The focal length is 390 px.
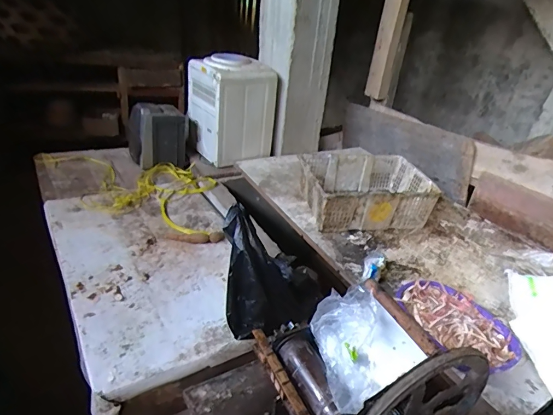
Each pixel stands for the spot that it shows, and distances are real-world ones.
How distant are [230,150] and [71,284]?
0.885 m

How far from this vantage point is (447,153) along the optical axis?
169.9 centimetres

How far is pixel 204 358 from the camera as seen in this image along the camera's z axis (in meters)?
0.931

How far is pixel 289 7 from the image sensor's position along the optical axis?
167.3 cm

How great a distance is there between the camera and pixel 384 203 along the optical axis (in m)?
1.361

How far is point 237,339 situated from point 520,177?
4.034 ft

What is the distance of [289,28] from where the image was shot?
1696 millimetres

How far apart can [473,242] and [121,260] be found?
1221 mm

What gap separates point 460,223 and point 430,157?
0.365 m

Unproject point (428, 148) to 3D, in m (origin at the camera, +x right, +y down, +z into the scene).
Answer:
(0.691, -0.267, 1.764)

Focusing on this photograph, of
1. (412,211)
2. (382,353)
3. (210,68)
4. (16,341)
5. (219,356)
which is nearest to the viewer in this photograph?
(382,353)

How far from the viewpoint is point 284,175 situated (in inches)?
67.66

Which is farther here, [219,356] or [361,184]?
[361,184]

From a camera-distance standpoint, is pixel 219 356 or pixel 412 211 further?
pixel 412 211

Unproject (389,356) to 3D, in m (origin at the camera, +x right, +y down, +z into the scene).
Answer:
(0.181, 0.238, 0.626)

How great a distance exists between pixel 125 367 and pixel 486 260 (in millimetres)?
1151

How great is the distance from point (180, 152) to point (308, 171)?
71.3 cm

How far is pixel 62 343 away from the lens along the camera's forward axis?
1231 millimetres

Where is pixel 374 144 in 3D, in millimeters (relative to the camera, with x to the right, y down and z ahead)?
(513, -327, 2032)

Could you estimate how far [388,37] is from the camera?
1.874 metres

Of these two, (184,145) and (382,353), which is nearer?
(382,353)

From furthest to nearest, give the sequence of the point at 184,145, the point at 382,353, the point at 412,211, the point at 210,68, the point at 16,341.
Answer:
the point at 184,145
the point at 210,68
the point at 412,211
the point at 16,341
the point at 382,353

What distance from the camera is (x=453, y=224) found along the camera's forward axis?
1535 mm
